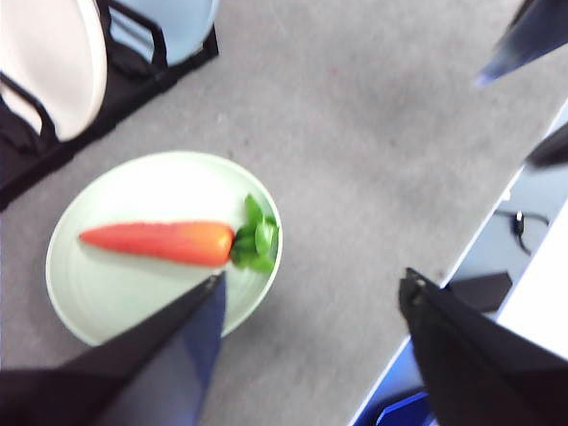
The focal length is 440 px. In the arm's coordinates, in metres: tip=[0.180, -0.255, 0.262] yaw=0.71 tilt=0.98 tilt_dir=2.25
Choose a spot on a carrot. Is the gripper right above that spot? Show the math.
Carrot: pixel (193, 242)
Where the gripper would land: (301, 420)
Error right in the picture ≈ -0.100 m
Error up in the picture ≈ 0.137 m
Picture right, in the arm's axes = (cos(yaw), sin(yaw)) = (cos(0.71), sin(0.71)) = (0.758, 0.652)
Picture up, in the arm's axes = (-sin(yaw), cos(yaw)) = (-0.652, 0.758)
Move = error right × picture right + error up × picture up = -0.100 × (0.758, 0.652) + 0.137 × (-0.652, 0.758) = (-0.165, 0.039) m
New position = tip + move = (0.180, -0.255) + (-0.165, 0.039) = (0.015, -0.216) m
Distance to move = √((-0.165)² + 0.039²) = 0.170 m
Lined up (within 0.02 m)? 0.170 ≥ 0.02, so no
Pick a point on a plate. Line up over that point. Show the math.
Plate: pixel (101, 290)
Where the gripper would land: (301, 420)
Error right in the picture ≈ -0.178 m
Error up in the picture ≈ 0.100 m
Picture right, in the arm's axes = (cos(yaw), sin(yaw)) = (cos(0.71), sin(0.71)) = (0.758, 0.652)
Picture up, in the arm's axes = (-sin(yaw), cos(yaw)) = (-0.652, 0.758)
Move = error right × picture right + error up × picture up = -0.178 × (0.758, 0.652) + 0.100 × (-0.652, 0.758) = (-0.200, -0.040) m
New position = tip + move = (0.180, -0.255) + (-0.200, -0.040) = (-0.020, -0.295) m
Distance to move = √((-0.200)² + (-0.040)²) = 0.204 m
Already lined up (within 0.02 m)? 0.204 ≥ 0.02, so no
